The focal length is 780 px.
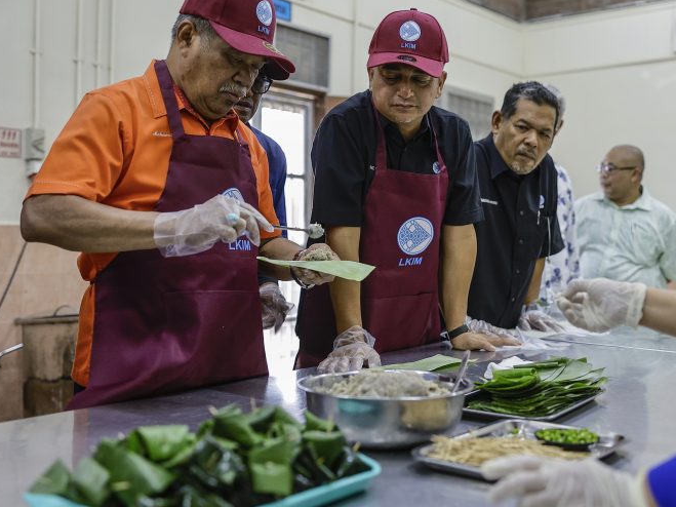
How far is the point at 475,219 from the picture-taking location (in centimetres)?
275

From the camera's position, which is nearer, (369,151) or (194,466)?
(194,466)

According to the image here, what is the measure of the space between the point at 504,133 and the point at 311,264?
4.93ft

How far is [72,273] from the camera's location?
457 cm

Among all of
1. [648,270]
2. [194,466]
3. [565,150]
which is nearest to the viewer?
[194,466]

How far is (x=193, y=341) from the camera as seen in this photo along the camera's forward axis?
75.2 inches

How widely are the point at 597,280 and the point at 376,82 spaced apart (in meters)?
1.09

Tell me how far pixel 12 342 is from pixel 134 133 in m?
2.85

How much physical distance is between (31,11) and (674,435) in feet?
13.1

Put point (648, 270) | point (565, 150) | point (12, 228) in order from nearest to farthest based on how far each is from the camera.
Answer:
point (12, 228), point (648, 270), point (565, 150)

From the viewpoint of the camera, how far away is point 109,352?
1.86 meters

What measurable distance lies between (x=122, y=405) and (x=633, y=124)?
6922 mm

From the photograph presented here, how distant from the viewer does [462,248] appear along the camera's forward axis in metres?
2.73

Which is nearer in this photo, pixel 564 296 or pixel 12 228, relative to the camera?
pixel 564 296

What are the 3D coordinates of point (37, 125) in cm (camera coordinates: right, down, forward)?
(-165, -71, 436)

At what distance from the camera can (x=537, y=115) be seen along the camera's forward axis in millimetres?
3050

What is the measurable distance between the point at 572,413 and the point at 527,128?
159 cm

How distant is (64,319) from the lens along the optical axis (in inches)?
166

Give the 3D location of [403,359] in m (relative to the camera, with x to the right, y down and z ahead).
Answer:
(0.20, 0.32, 2.33)

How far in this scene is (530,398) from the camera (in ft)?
5.56

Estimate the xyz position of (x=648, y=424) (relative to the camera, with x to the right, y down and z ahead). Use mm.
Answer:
(682, 375, 1680)

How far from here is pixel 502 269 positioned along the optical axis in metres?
3.13
